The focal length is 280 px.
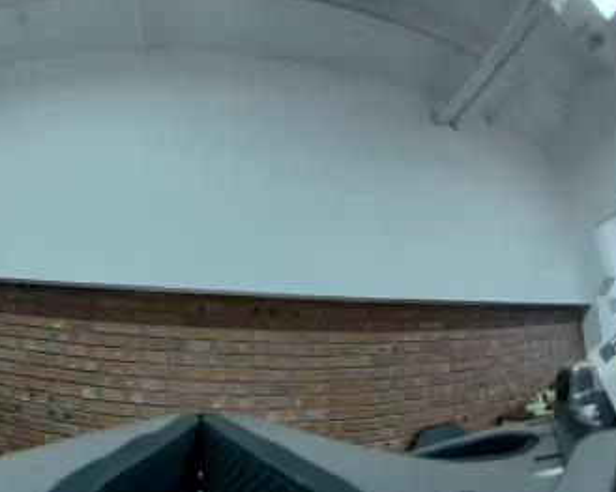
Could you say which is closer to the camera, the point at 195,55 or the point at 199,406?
the point at 199,406

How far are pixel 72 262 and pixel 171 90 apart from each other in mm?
1156

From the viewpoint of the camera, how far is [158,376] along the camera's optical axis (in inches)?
37.25

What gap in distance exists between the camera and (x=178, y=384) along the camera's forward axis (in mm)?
970

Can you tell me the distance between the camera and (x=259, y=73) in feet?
5.652

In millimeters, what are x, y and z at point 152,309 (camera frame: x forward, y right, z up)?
(1047, -645, -270)

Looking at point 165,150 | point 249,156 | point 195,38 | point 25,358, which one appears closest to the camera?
point 25,358

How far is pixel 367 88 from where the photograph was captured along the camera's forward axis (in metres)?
2.055

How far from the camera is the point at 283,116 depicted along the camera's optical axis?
1604 millimetres

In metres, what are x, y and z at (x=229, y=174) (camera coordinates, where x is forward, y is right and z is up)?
(1.301, -0.355, 0.345)

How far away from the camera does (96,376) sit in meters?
0.837

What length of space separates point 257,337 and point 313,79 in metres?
1.702

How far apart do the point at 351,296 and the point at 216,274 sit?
59.3 cm

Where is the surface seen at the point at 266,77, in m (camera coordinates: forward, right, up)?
(1.727, -0.200, 1.090)

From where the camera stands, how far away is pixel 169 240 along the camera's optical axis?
41.73 inches

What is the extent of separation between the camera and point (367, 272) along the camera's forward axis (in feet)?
4.473

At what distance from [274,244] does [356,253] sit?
398 millimetres

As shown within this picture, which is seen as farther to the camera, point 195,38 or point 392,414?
point 195,38

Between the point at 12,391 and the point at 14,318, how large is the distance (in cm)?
34.1

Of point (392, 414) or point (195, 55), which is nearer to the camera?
point (392, 414)

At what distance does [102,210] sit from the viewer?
3.258ft

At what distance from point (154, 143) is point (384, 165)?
4.192 feet

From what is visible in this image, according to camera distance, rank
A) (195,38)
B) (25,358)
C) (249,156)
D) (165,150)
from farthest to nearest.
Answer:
(195,38) → (249,156) → (165,150) → (25,358)
